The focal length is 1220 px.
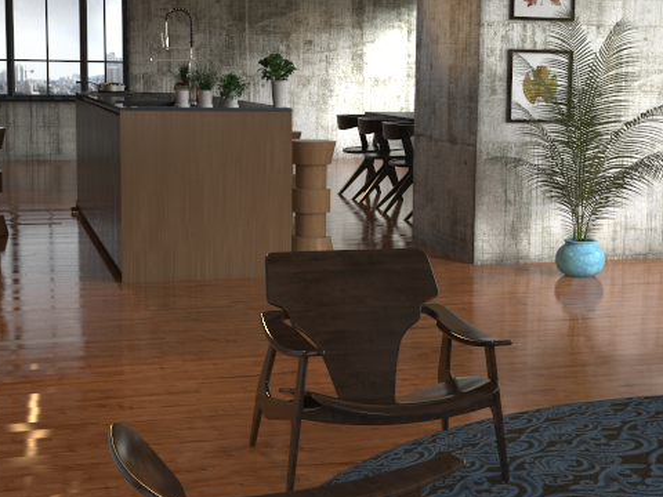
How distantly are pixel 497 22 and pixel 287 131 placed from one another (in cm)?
196

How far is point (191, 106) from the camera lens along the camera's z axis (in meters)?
8.97

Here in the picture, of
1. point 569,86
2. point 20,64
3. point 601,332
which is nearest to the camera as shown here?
point 601,332

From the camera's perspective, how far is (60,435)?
17.3 feet

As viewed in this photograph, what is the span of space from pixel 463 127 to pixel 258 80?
10.9 metres

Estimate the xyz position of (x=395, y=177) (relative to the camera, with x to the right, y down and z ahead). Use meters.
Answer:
(0.76, -0.84, 14.46)

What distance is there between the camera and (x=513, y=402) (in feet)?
19.1

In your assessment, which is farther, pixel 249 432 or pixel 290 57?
pixel 290 57

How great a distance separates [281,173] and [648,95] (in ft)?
10.6

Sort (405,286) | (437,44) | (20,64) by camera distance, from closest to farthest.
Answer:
1. (405,286)
2. (437,44)
3. (20,64)

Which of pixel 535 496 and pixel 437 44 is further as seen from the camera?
pixel 437 44

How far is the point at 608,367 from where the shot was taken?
6.49 meters

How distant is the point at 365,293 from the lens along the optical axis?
17.1 ft

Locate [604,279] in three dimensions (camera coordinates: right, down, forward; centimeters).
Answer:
(207, 24, 921)

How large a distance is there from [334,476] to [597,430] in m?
1.31

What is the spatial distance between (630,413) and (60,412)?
8.57 ft

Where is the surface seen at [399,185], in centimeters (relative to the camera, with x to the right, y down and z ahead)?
(77, -70, 1369)

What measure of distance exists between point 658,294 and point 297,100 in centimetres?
1275

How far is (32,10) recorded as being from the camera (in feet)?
63.6

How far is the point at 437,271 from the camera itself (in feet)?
31.2

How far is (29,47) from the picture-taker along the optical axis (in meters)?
19.5

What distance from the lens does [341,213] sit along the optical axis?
520 inches

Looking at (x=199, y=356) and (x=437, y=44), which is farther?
(x=437, y=44)
